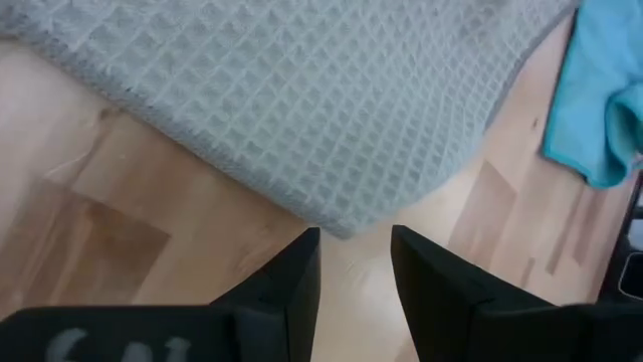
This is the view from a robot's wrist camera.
Give me the in-plane correction for aiming the gripper at the light grey towel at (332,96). [inches] Number only. Use signs: + is left and down. -> 0.3, -1.7
Tell me whether the jaws would still fall short of the light grey towel once pushed 1 inch along their axis. -> Yep
